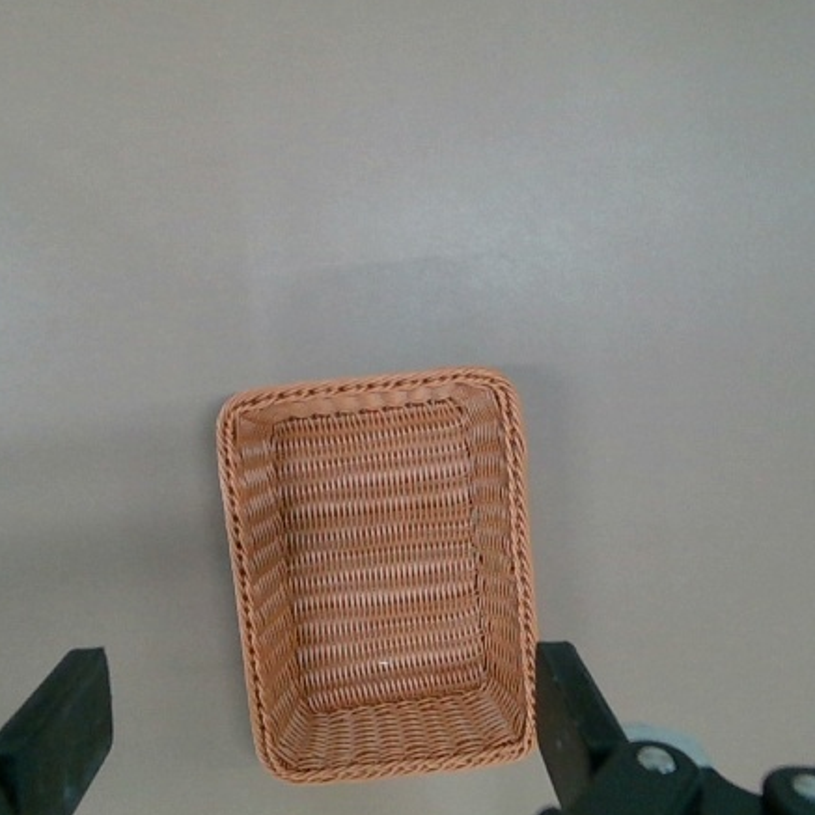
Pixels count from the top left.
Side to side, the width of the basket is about 237 mm.
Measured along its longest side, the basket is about 333 mm.
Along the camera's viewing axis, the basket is 632 mm out.
